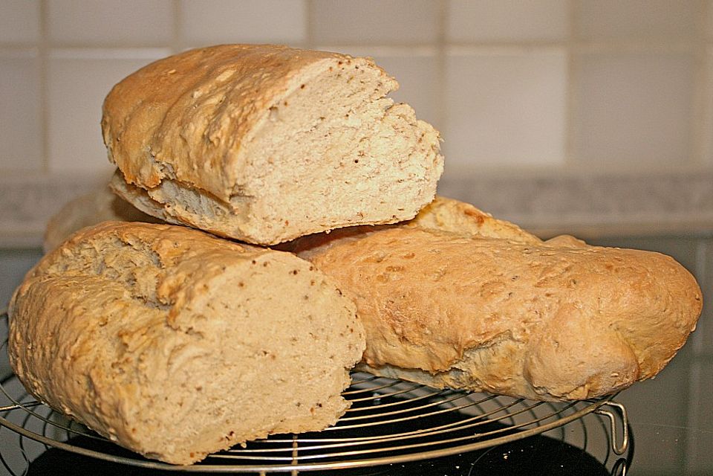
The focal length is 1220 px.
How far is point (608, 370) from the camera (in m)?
0.482
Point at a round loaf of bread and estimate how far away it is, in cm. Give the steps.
Position in the image: (181, 341)
Edge pixels: (12, 320), (356, 358)
Size in the image = sqrt((356 - 12)^2 + (358 - 320)^2) = 346 px
Physical size: about 13.5 cm
Depth = focal length * physical size / size in the image = 1220 * 13.5 / 346 = 47.6 cm
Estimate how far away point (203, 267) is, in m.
0.466
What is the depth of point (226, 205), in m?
0.504
